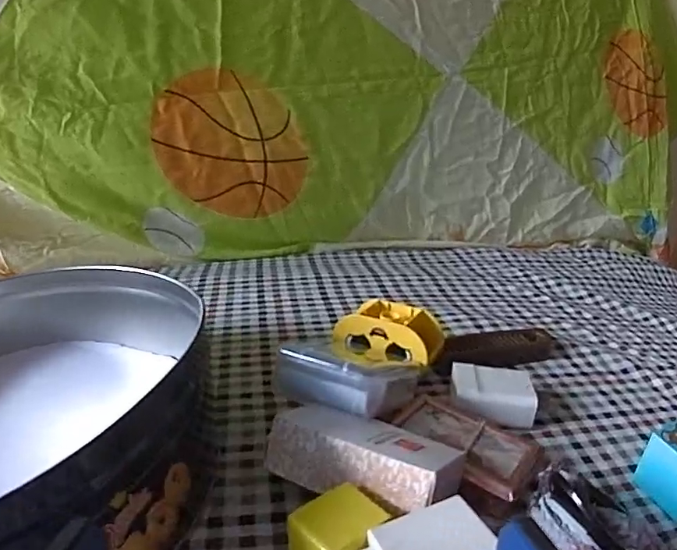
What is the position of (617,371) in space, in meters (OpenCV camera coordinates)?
(0.211, 0.061, 0.311)

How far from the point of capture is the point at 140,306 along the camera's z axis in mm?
296

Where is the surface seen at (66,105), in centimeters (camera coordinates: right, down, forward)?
(-25.6, -18.2, 39.6)

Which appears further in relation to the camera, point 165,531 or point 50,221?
point 50,221

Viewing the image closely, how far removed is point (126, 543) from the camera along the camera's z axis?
131 mm

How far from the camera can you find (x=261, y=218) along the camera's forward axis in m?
0.503

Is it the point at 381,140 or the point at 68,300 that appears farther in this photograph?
the point at 381,140

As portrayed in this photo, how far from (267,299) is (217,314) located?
4.9 cm

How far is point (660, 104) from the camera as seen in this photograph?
1.832 feet

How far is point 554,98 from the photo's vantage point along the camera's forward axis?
1.753 feet

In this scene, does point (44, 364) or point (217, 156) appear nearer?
point (44, 364)

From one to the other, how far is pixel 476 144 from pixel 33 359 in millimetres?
497

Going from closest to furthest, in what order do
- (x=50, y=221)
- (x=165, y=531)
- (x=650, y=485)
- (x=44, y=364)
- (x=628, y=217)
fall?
(x=165, y=531), (x=650, y=485), (x=44, y=364), (x=50, y=221), (x=628, y=217)

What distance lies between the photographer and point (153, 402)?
5.87 inches

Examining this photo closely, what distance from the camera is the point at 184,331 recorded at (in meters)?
0.274

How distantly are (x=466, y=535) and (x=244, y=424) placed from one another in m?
0.144

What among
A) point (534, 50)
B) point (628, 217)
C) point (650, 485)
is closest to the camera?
point (650, 485)

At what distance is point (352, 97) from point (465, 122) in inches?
5.30

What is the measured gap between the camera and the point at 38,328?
30.6 cm

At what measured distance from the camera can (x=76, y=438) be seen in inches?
8.44

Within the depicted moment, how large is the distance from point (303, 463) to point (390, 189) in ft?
1.278

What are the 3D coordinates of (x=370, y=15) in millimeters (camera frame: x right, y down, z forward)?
(37, -278, 452)

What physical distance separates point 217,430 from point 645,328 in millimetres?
400
